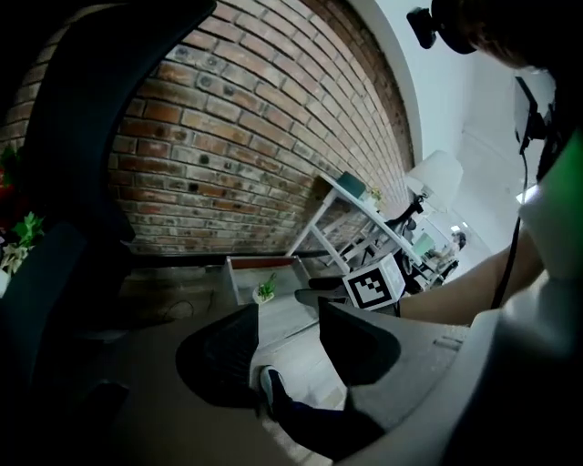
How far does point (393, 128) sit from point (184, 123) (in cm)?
115.3

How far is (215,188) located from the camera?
0.499 metres

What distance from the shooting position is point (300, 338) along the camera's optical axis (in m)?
0.748

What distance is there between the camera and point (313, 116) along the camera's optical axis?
45.7 centimetres

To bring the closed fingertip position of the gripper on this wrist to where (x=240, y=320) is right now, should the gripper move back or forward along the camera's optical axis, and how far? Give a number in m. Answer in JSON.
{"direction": "back", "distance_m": 0.040}

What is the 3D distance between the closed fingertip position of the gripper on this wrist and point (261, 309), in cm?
38.1

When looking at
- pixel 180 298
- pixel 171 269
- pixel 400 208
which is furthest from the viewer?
pixel 400 208

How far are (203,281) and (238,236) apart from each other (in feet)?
1.089

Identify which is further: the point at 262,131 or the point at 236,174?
the point at 236,174

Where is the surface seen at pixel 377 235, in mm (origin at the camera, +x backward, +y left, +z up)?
(-578, -403, -2)

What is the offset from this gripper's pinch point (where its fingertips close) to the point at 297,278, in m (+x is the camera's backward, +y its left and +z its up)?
(-0.505, -0.024, -0.145)

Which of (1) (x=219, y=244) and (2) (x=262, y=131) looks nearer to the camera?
(2) (x=262, y=131)

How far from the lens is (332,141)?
58.1 centimetres

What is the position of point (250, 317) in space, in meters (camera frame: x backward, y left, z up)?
(-0.082, 0.027, -0.055)

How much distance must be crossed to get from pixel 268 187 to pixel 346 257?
0.481 meters

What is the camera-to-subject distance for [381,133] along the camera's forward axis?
657mm

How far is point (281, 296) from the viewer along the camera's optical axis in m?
0.501

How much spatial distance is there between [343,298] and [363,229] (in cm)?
125.9

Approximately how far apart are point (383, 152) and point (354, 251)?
31.12 inches

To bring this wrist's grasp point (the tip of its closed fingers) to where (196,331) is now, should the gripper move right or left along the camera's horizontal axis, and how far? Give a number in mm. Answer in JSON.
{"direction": "left", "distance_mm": 49}

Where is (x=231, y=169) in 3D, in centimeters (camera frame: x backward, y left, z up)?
(-47.8, 22.5, 25.1)

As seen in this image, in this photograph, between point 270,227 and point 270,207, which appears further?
point 270,227

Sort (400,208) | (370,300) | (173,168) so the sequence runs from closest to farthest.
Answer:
(370,300) → (173,168) → (400,208)

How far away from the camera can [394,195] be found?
56.94 inches

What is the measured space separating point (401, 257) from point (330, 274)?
0.929 m

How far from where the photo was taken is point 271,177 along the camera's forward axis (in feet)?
1.934

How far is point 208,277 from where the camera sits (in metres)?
0.722
